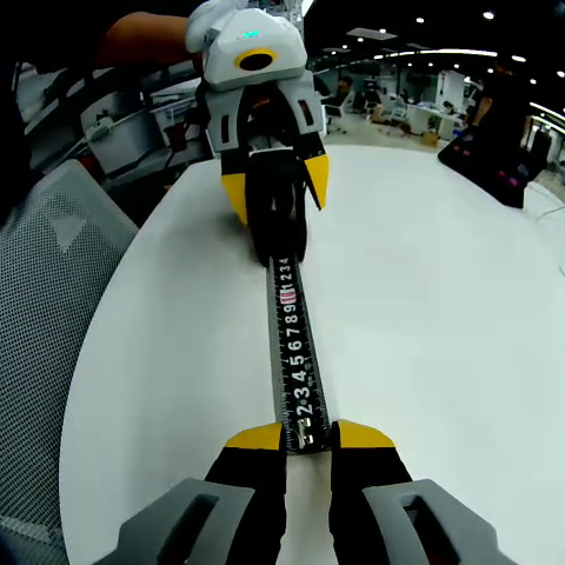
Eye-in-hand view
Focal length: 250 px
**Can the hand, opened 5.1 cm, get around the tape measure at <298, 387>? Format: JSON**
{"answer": true}

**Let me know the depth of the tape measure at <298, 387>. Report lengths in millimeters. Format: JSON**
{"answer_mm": 131}

